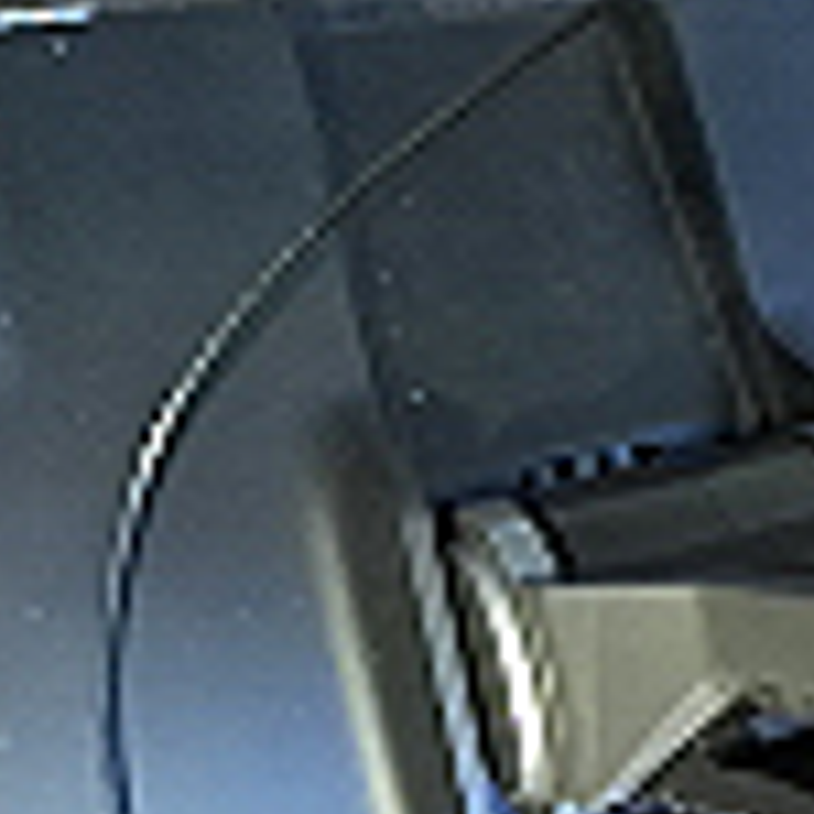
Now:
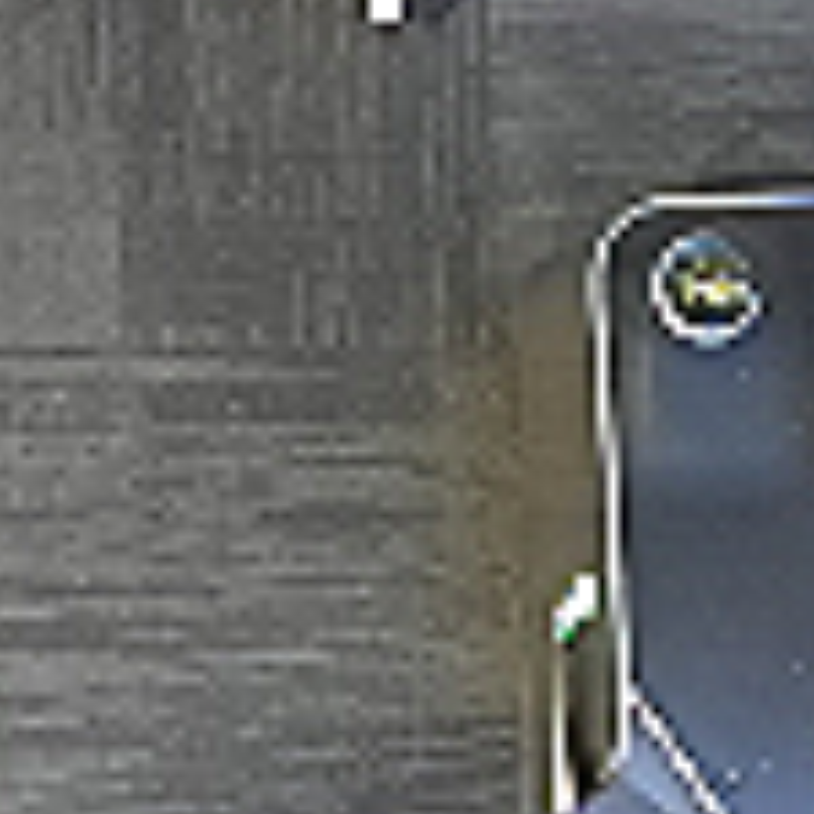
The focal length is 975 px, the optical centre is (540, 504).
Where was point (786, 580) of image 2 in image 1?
[9, 510]
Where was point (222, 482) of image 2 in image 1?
out of view
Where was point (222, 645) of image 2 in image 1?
out of view
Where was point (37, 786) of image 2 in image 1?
out of view
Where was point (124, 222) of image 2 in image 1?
out of view
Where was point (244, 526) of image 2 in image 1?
out of view
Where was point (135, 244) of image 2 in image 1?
out of view
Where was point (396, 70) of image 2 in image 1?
out of view
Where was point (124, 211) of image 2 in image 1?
out of view
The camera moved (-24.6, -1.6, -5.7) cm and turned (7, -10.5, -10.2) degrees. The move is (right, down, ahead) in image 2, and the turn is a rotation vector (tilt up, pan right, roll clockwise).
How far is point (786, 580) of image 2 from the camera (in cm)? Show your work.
In image 1: (9, 510)
Lens distortion: small
Corrected for the turn = (9, 510) rotated by (-7, 10.5, 10.2) degrees = (217, 552)
Shift in x = 217 - 786 = -569 px
Pixels from centre = 217 - 540 = -323 px
Depth = (focal length × move right - pixels from centre × move ahead) / shift = (975 × (-24.6) - (-323) × (-5.7)) / (-569) = (-23985 - 1841.1) / (-569) = -25826.1 / (-569) = 45.4 cm
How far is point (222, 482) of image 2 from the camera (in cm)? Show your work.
In image 1: out of view, so can't triangulate
Depth ≈ 68.6 cm
